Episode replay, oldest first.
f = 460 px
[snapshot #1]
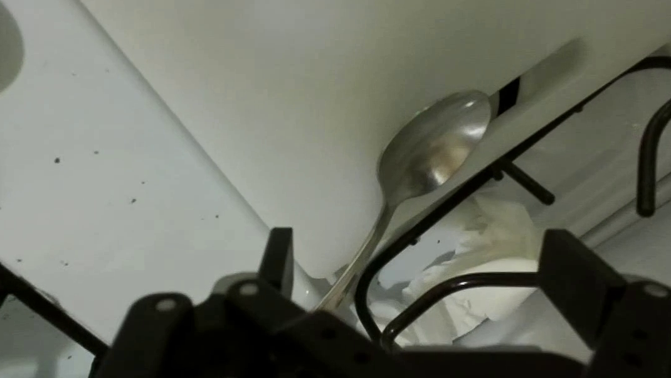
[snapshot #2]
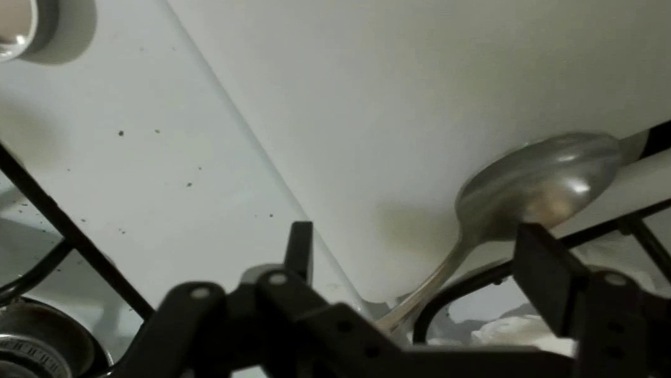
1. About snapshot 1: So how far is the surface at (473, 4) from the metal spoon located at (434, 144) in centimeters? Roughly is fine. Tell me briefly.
Around 7 centimetres, point to point.
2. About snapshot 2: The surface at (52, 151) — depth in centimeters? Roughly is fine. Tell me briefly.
About 19 centimetres from the camera.
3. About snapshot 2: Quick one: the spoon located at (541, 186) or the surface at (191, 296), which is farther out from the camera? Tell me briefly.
The spoon located at (541, 186) sits farther back.
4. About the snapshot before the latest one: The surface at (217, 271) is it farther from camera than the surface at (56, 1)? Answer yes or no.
Yes.
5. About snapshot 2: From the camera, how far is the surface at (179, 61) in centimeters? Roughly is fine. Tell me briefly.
The depth is 17 centimetres.
